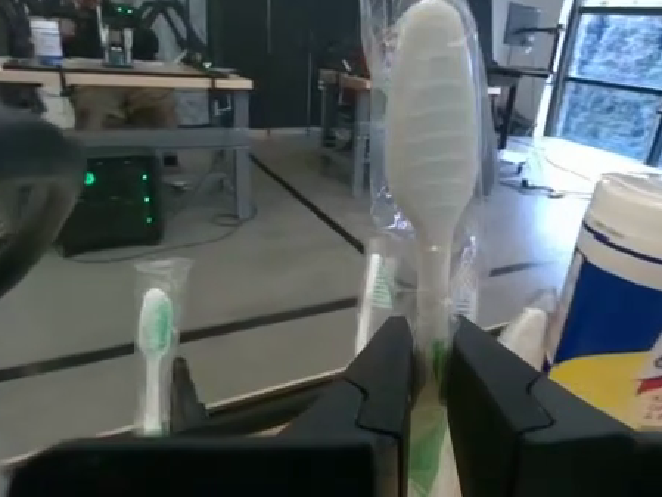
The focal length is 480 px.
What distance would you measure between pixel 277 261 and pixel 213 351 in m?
0.868

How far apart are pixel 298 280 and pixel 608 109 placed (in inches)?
160.26

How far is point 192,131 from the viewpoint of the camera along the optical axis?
9.802 feet

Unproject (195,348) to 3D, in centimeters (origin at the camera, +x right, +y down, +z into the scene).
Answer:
(-53.7, 40.4, 198.5)

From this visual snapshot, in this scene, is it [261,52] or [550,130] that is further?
[550,130]

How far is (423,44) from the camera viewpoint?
0.262ft

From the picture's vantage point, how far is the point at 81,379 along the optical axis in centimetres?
180.3

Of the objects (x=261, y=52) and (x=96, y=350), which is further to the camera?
(x=261, y=52)

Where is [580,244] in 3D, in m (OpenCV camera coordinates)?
(0.173, -0.003, 0.314)

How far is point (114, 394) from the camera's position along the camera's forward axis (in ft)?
5.707

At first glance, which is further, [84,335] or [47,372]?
[84,335]

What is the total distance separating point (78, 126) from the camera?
2929 millimetres

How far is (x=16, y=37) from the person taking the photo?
2.751 meters

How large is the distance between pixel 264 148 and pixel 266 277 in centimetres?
285.0

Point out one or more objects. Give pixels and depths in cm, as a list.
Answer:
- wrapped white toothbrush [432,115]: 8.1 cm

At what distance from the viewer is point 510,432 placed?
57 millimetres

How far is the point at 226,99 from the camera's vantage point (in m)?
3.150

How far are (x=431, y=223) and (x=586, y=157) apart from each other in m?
5.446
